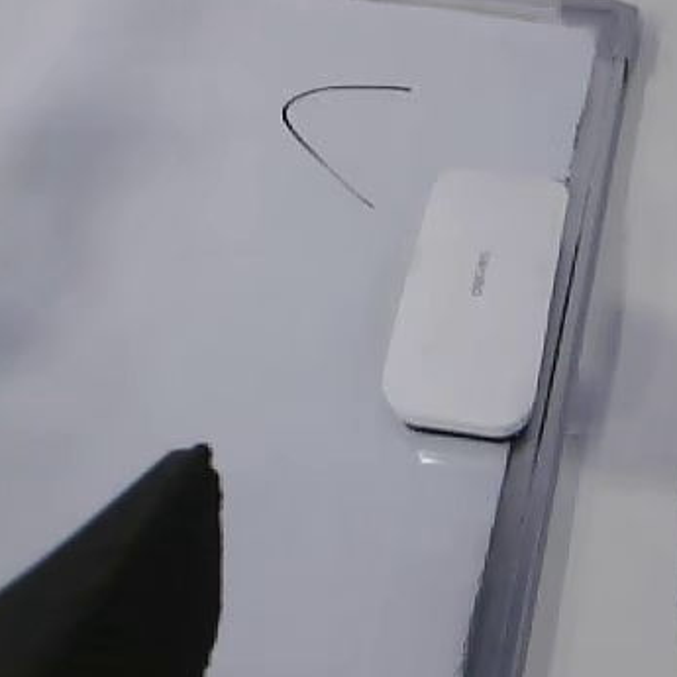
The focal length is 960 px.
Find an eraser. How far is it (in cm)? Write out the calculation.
Position in the image: (473, 301)
Endpoints: (402, 290), (547, 315)
Apparent size = √((547 − 402)² + (315 − 290)²) = 147 px
Physical size ≈ 6.0 cm
Distance = focal length × physical size / apparent size = 960 × 6.0 / 147 = 39.2 cm
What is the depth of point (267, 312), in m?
0.424
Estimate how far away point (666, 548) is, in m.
0.366
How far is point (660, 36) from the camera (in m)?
0.531
